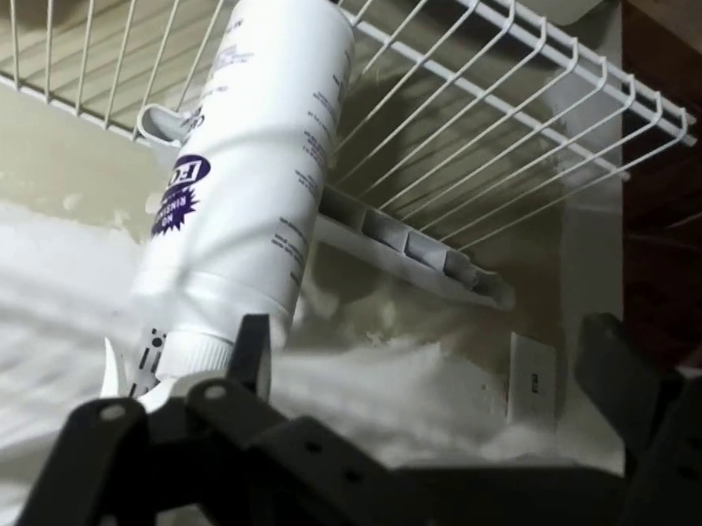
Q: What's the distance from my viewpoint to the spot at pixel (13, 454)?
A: About 42.3 centimeters.
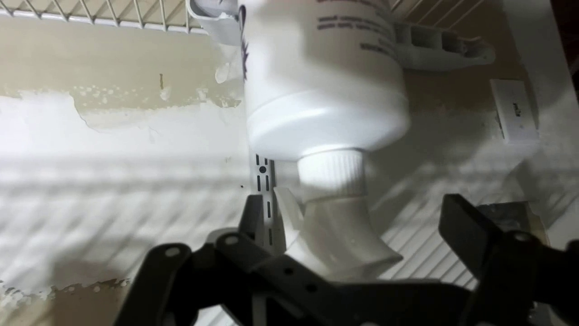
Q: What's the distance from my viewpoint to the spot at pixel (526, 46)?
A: About 58.8 centimeters.
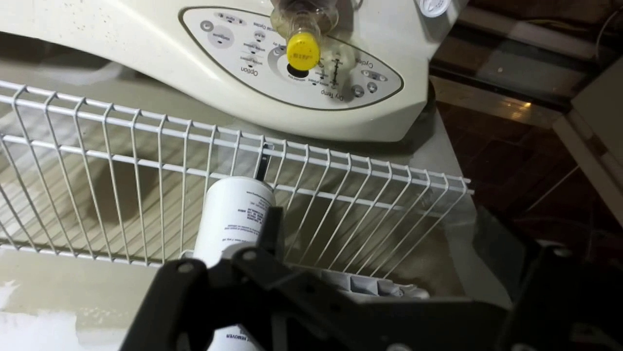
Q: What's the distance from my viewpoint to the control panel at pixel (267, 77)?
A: About 52.5 centimeters.
